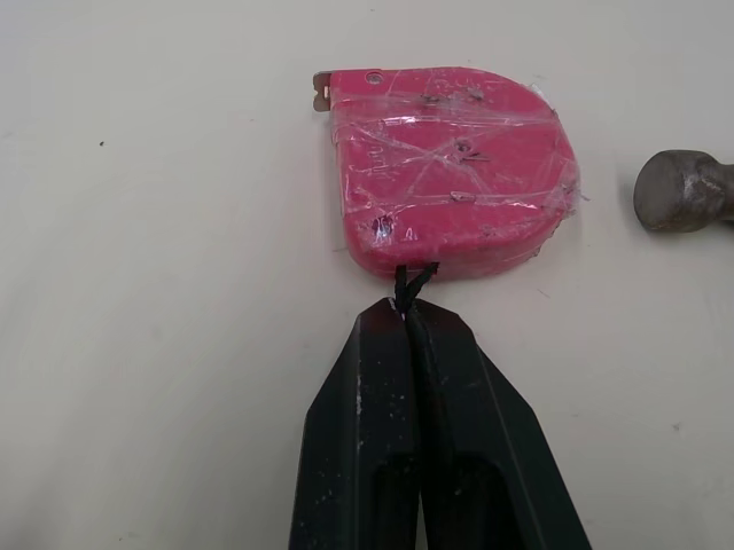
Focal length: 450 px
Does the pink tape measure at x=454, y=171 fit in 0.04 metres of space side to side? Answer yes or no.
no
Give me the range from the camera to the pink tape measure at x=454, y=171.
approx. 10 centimetres
